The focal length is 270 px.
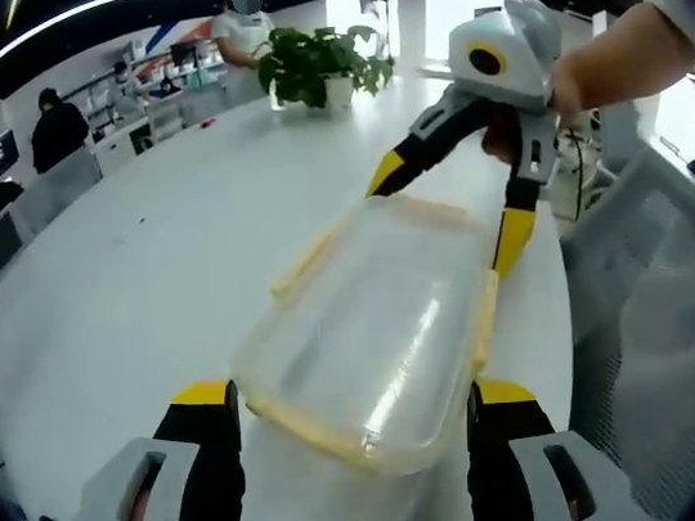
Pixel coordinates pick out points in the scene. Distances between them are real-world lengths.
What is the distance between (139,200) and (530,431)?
634mm

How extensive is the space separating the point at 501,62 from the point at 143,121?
3077mm

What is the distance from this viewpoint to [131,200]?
438 mm

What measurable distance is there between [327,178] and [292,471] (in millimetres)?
373

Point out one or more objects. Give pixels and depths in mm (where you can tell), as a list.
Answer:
- clear plastic food container [366, 331]
- potted green plant [321, 67]: 567 mm
- large white tabletop [153, 266]: 278 mm
- grey mesh chair [662, 319]

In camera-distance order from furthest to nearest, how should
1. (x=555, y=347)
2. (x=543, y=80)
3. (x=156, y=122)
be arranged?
(x=156, y=122)
(x=555, y=347)
(x=543, y=80)

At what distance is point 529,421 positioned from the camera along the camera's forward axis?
6.8 centimetres

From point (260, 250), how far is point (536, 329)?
28.4cm

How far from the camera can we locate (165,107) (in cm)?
196.0

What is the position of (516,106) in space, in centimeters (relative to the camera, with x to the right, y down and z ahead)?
(12.6, -11.4, 15.0)

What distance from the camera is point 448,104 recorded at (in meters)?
0.19

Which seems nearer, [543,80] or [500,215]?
[543,80]

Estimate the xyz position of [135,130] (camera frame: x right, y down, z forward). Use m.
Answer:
(-2.158, -1.293, 1.900)

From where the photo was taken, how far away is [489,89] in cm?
15.2

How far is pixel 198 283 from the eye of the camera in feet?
0.84

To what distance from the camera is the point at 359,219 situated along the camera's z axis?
8.76 inches

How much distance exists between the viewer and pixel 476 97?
17.5 cm

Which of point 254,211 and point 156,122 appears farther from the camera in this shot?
point 156,122
